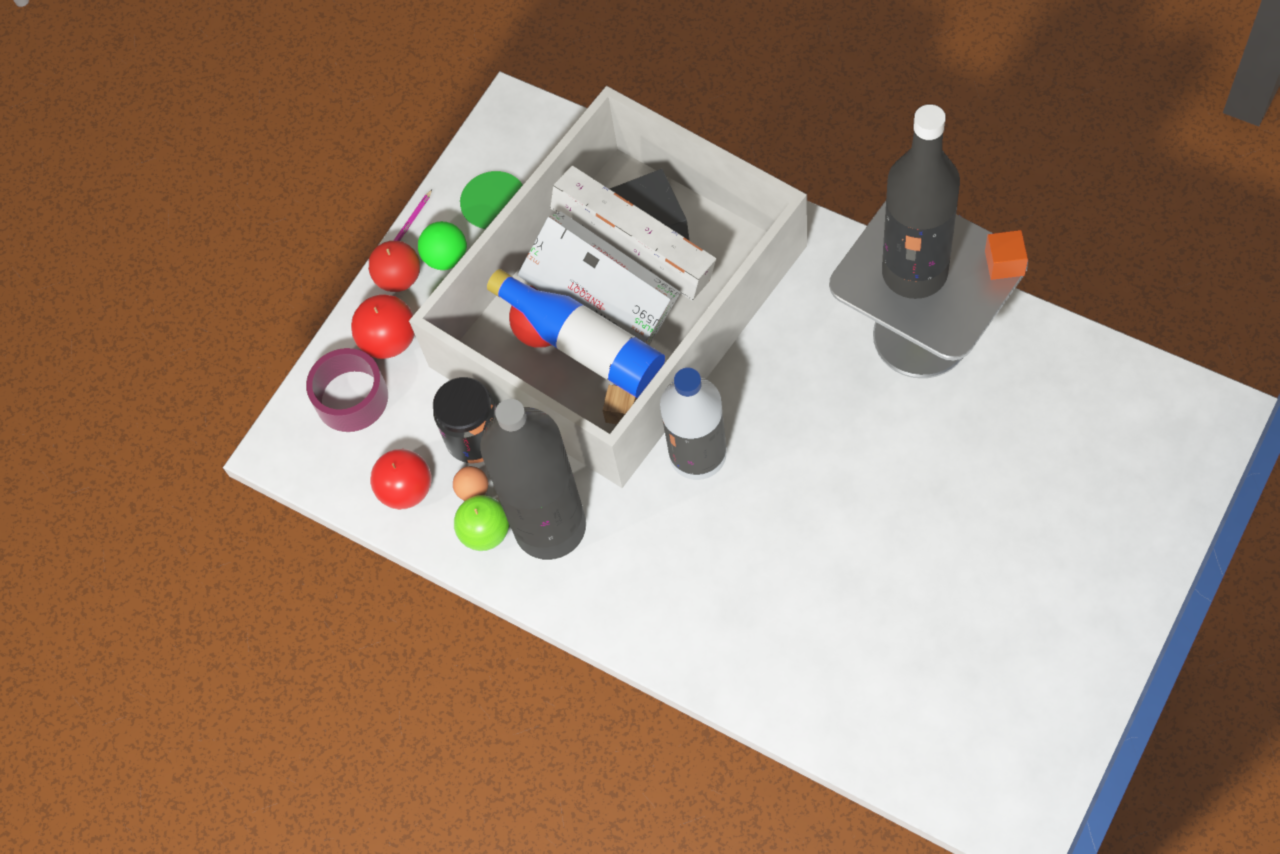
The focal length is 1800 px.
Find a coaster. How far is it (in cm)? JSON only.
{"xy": [487, 197], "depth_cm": 234.8}
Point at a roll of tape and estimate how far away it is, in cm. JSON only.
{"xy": [336, 368], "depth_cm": 224.1}
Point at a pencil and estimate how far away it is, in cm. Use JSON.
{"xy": [413, 216], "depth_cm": 234.0}
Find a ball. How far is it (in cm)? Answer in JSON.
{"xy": [442, 245], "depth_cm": 225.9}
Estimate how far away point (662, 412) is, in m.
2.041
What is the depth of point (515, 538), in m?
2.122
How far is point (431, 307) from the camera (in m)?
2.150
